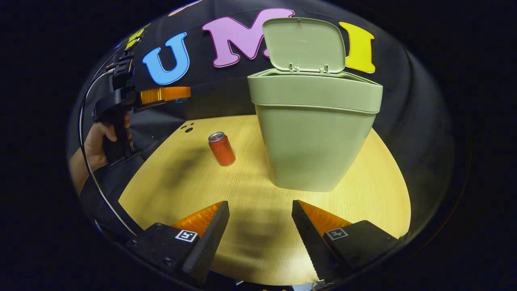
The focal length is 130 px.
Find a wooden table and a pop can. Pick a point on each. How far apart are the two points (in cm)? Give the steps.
Wooden table: pixel (194, 178), depth ~ 39.2 cm
Pop can: pixel (221, 148), depth ~ 37.1 cm
Gap in the image plane ~ 15.7 cm
Depth gap = 39.2 - 37.1 = 2.1 cm
Total distance = sqrt(gap in the image plane**2 + depth gap**2) = sqrt(15.7**2 + 2.1**2) = 15.8 cm
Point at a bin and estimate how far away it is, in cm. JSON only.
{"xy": [315, 133], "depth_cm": 16.4}
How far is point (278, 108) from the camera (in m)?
0.15
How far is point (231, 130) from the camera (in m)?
0.59
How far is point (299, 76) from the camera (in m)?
0.12
